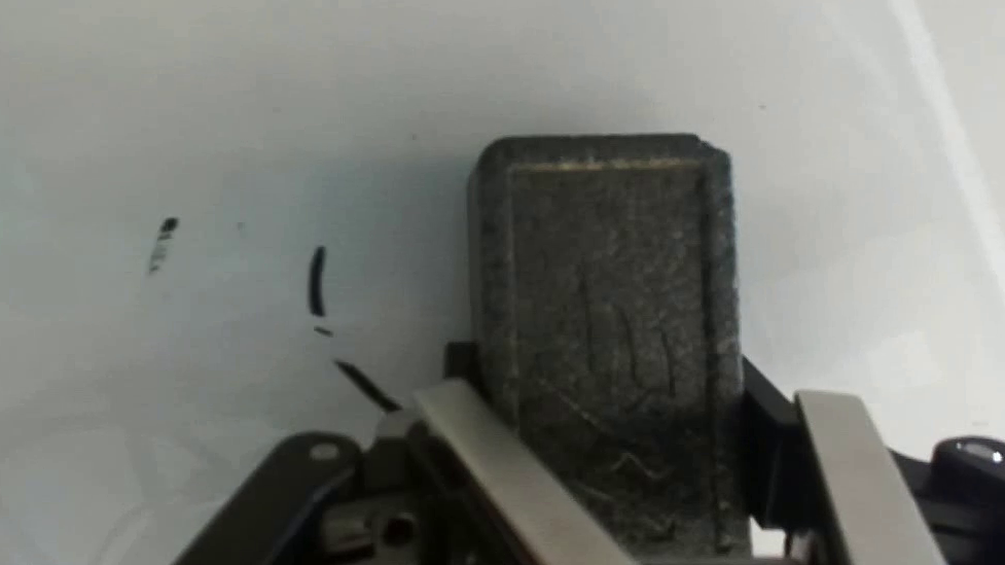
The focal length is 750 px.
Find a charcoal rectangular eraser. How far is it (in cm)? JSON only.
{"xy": [598, 209], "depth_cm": 13.9}
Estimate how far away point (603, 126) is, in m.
0.177
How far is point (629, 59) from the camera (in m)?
0.178
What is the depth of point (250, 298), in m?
0.168
